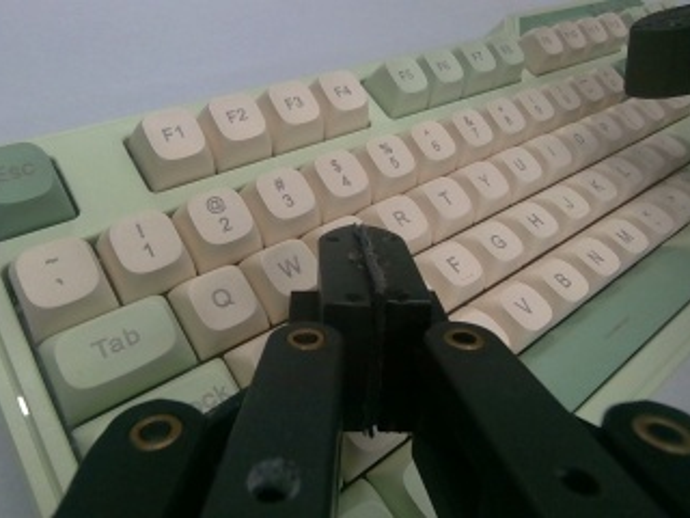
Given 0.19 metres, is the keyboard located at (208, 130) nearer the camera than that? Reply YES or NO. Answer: YES
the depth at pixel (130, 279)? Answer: 0.098 metres
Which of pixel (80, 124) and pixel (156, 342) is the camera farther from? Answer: pixel (80, 124)
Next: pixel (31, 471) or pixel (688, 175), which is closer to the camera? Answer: pixel (31, 471)
